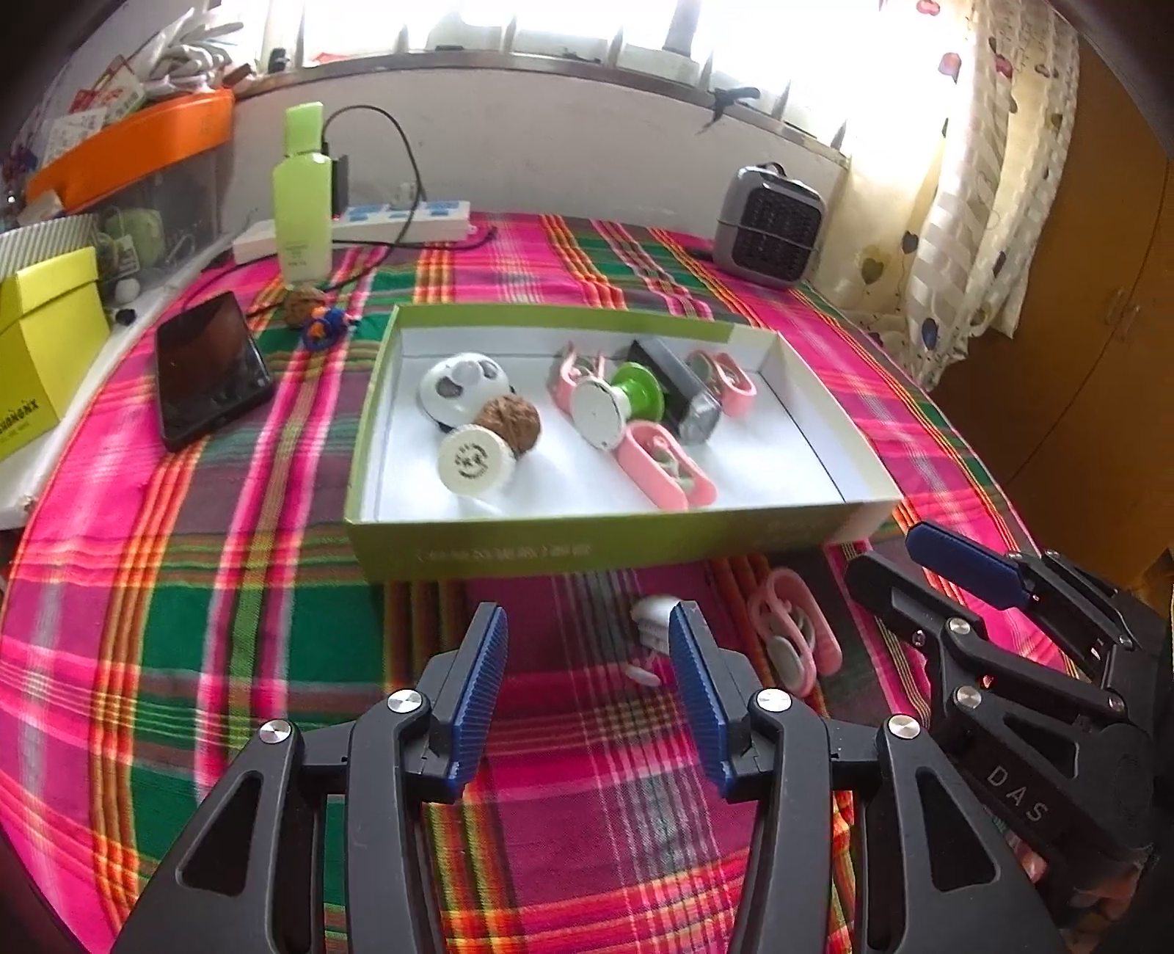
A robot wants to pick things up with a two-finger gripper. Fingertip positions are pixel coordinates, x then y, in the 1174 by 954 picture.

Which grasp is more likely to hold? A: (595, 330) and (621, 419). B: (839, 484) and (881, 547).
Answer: A

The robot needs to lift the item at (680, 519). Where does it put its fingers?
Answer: [[321, 515], [423, 479]]

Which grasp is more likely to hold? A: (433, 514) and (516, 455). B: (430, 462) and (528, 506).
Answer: B

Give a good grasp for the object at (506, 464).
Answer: [[420, 474], [531, 495]]

